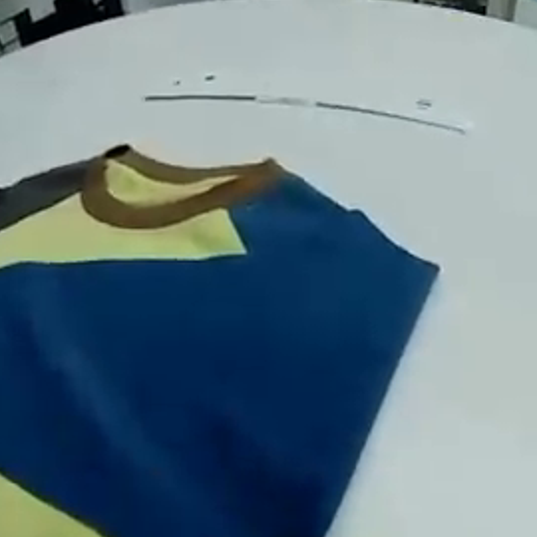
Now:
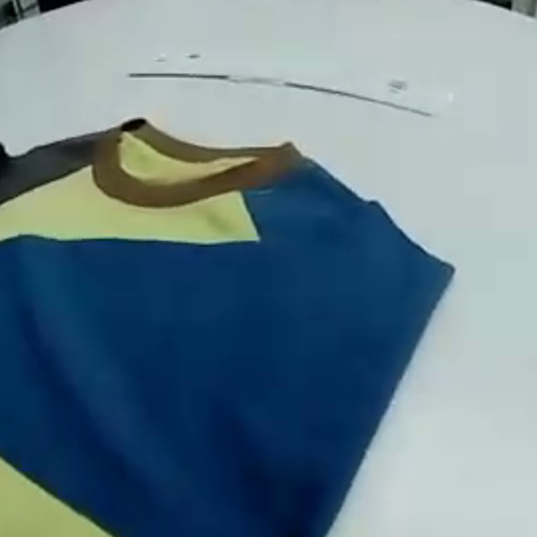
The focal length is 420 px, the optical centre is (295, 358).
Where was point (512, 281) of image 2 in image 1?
out of view
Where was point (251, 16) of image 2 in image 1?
[233, 39]
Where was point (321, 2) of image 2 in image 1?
[300, 22]
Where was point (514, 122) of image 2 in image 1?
[509, 128]
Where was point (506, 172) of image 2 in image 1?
[512, 177]
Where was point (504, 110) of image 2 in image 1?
[497, 117]
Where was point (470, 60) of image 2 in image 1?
[455, 70]
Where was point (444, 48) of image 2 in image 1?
[428, 60]
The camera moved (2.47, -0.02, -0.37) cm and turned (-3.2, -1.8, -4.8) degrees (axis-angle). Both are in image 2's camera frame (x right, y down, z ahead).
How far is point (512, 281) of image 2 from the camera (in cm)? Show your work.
Match in image 1: out of view, so can't triangulate
Estimated depth ≈ 17.1 cm
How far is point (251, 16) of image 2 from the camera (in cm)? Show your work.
Match in image 1: (233, 39)
Lens distortion: too large to triangulate
Estimated depth ≈ 40.4 cm
